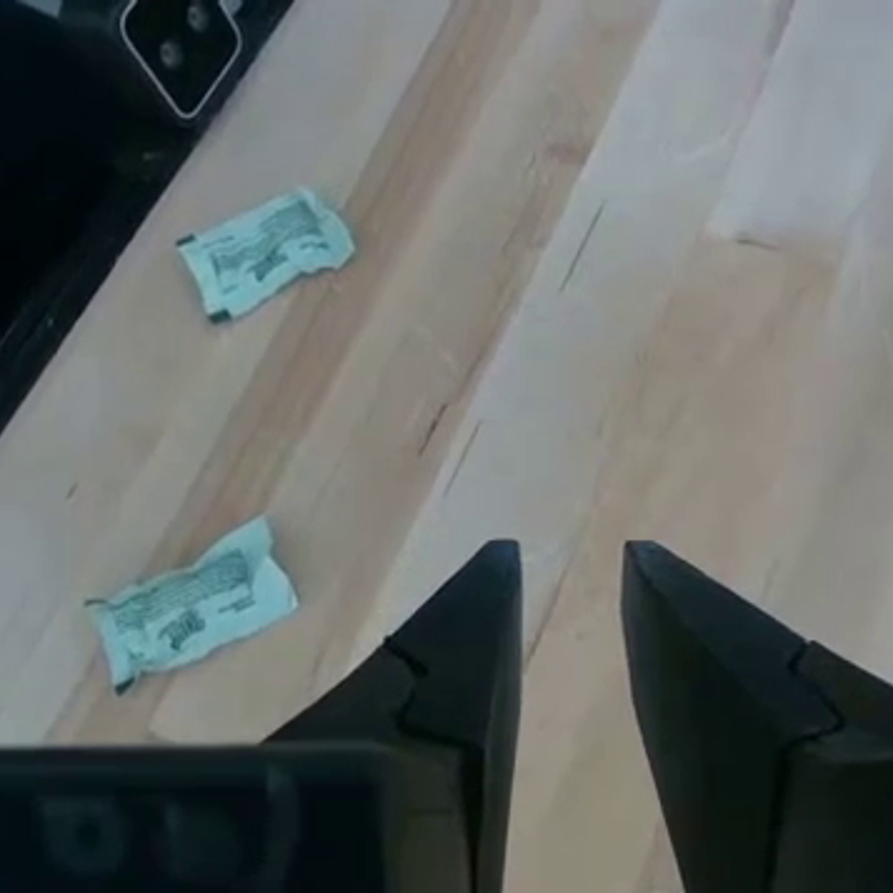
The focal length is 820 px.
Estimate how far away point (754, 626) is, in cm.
8.0
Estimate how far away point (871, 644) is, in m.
0.21
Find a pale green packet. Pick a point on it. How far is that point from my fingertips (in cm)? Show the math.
Where the fingertips would meet: pixel (589, 584), depth ~ 10.9 cm
Pale green packet: pixel (211, 601), depth ~ 22.4 cm
Ahead = object depth - fingertip depth = 22.4 - 10.9 = 11.5 cm
Right of the fingertips ~ -9.3 cm
Down from the fingertips ~ 2.4 cm
Distance = sqrt(ahead**2 + right**2 + down**2) = sqrt(11.5**2 + (-9.3)**2 + 2.4**2) = 15.0 cm
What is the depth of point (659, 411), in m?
0.24
